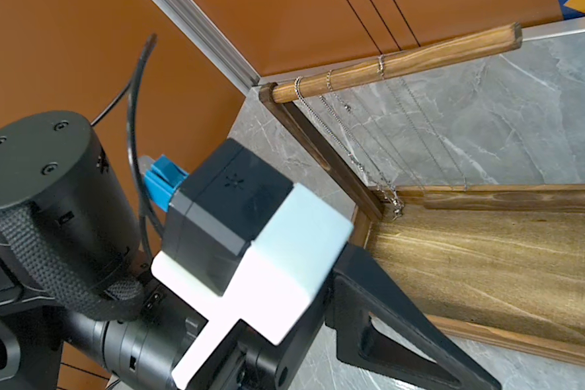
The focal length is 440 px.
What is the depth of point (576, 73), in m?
0.522
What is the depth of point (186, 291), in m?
0.198
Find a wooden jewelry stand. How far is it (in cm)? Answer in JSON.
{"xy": [527, 271], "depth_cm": 44.8}
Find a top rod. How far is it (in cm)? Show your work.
Pixel: (396, 62)
Opposite edges: (270, 94), (521, 35)
Size in the image = sqrt((521 - 270)^2 + (94 - 35)^2) = 258 px
True size ≈ 22.0 cm
Depth = focal length * true size / size in the image = 440 * 22.0 / 258 = 37.5 cm
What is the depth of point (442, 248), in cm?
51.9
